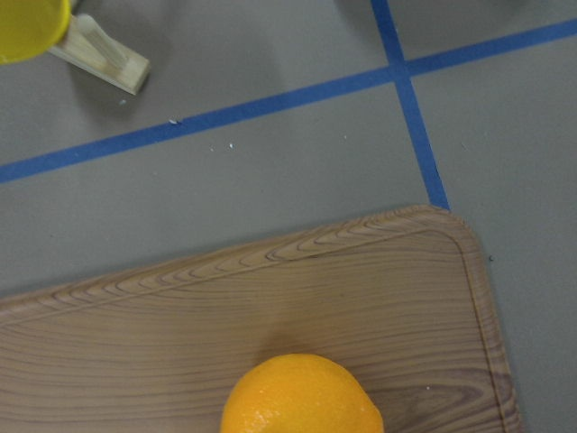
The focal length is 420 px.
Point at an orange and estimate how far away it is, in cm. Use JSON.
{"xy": [297, 392], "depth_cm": 17.4}
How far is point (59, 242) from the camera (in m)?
0.235
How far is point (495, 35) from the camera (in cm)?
25.1
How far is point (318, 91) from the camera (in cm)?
24.5
